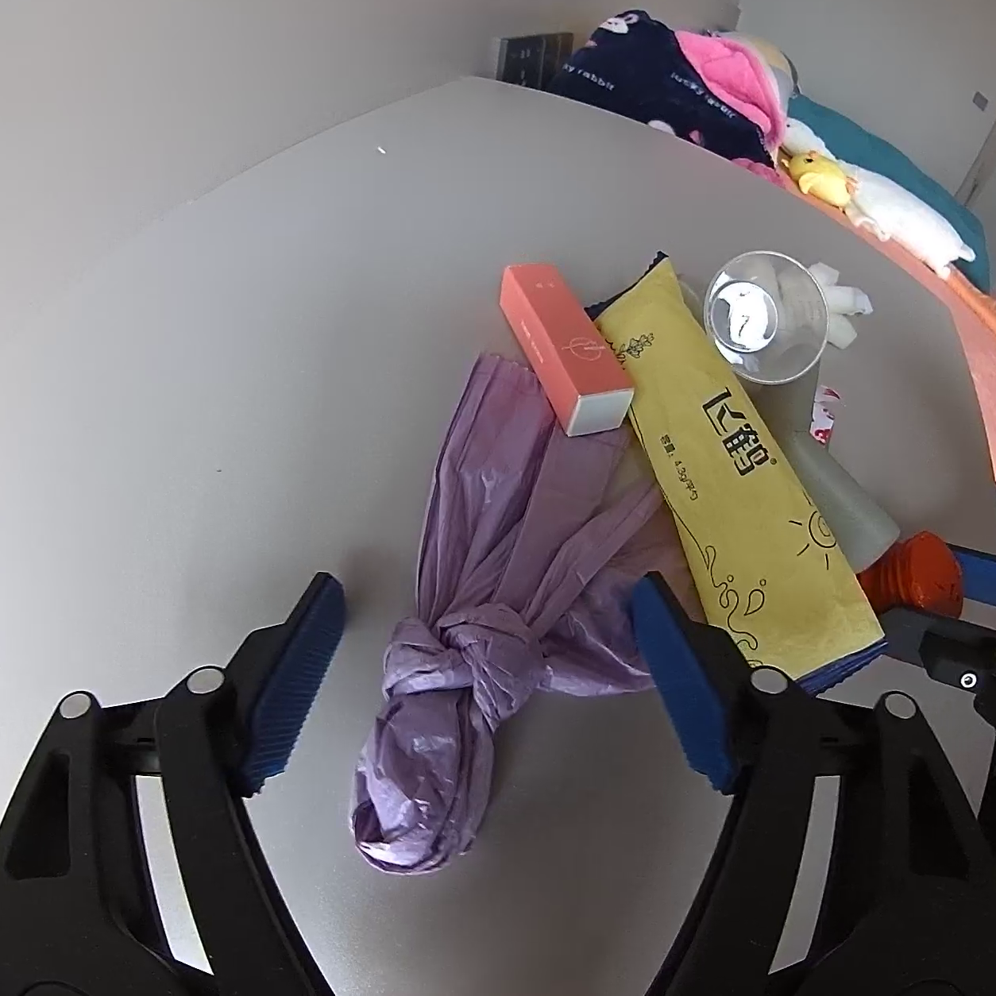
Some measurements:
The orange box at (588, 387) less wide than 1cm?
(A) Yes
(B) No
B

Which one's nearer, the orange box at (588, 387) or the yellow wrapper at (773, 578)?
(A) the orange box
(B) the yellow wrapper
B

